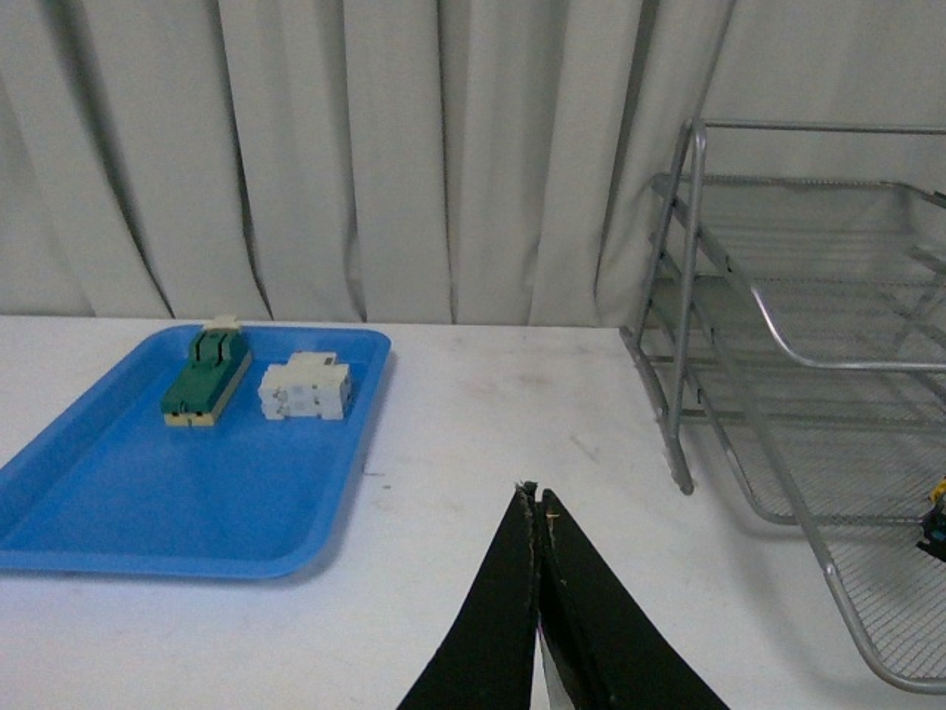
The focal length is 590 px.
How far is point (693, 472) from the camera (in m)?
0.50
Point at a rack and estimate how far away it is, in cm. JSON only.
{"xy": [763, 299], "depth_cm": 37.0}
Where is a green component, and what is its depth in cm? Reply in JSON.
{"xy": [195, 400], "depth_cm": 54.0}
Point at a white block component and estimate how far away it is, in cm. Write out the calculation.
Pixel: (311, 385)
Endpoints: (260, 386), (349, 386)
Size in pixels = 349 - 260 = 89 px
Real size ≈ 8.1 cm
Depth = focal length · real size / size in pixels = 590 · 8.1 / 89 = 53.7 cm
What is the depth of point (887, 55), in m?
0.56
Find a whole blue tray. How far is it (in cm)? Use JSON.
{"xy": [116, 491], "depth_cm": 48.1}
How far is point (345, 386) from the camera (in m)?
0.56
